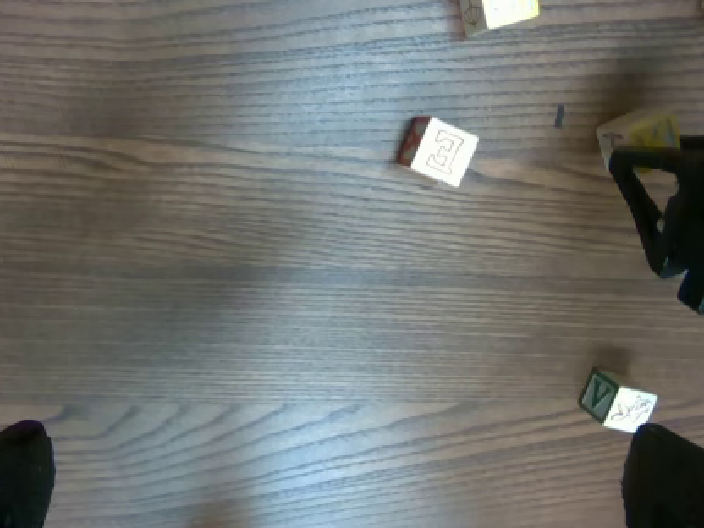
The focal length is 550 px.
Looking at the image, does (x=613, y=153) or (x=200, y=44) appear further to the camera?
(x=613, y=153)

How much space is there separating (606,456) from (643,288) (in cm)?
13.0

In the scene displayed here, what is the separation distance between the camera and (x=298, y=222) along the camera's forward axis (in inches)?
12.88

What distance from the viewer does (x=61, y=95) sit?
28.7cm

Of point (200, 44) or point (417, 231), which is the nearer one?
point (200, 44)

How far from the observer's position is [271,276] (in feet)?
1.092

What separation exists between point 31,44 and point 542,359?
0.364 m

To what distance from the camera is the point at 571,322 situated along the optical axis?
0.378m

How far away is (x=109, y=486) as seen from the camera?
0.348m

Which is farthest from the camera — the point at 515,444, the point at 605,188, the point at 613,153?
the point at 515,444

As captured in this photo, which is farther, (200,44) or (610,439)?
(610,439)

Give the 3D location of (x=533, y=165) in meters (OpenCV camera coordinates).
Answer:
(0.113, -0.062, 0.345)

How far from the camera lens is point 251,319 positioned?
337mm

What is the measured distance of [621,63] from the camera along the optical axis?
33.9cm

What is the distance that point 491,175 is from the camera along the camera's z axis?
0.342 meters

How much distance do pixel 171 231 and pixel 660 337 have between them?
0.340m

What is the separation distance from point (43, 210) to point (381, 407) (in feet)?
0.787

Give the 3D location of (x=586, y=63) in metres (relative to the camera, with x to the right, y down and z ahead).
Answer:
(0.142, -0.121, 0.335)

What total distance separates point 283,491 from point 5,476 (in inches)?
12.50

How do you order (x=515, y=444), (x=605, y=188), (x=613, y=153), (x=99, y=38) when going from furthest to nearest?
(x=515, y=444) > (x=605, y=188) > (x=613, y=153) > (x=99, y=38)

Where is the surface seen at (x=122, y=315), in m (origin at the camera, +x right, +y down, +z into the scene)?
(-0.137, 0.031, 0.322)

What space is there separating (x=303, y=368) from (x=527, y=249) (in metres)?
0.163

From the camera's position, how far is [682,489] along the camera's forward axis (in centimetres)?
8.0
